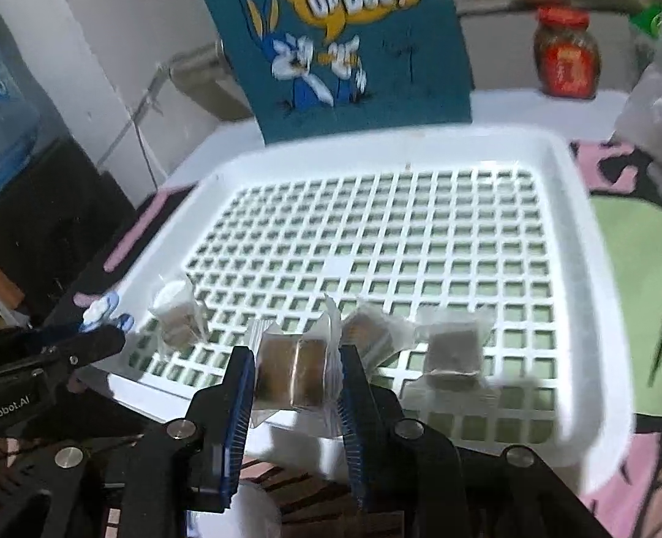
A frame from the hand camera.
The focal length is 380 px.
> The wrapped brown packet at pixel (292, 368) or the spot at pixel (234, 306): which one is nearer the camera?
the wrapped brown packet at pixel (292, 368)
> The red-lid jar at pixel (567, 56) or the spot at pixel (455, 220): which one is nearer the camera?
the spot at pixel (455, 220)
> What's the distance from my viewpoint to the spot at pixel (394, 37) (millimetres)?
326 mm
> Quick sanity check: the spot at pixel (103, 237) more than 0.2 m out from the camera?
yes
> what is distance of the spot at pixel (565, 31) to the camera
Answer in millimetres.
280 mm
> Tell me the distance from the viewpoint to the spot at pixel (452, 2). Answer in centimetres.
27.7 cm
